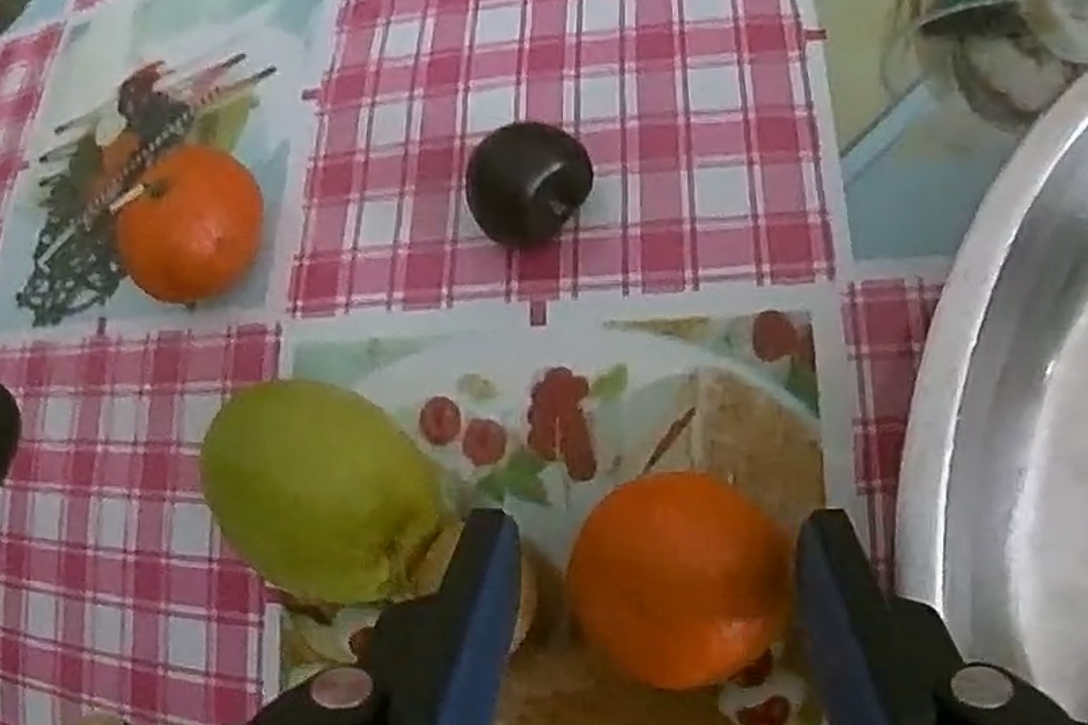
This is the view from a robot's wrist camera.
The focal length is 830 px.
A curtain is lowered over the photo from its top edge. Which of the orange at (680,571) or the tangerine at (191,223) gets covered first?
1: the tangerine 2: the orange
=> 1: the tangerine
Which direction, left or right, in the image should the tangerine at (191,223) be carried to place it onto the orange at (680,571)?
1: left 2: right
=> 2: right
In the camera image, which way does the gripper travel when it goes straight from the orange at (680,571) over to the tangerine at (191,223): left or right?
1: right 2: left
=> 2: left
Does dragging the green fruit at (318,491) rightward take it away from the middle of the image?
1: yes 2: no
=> 2: no
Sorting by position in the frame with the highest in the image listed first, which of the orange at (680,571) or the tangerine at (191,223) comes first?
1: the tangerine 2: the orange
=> 1: the tangerine
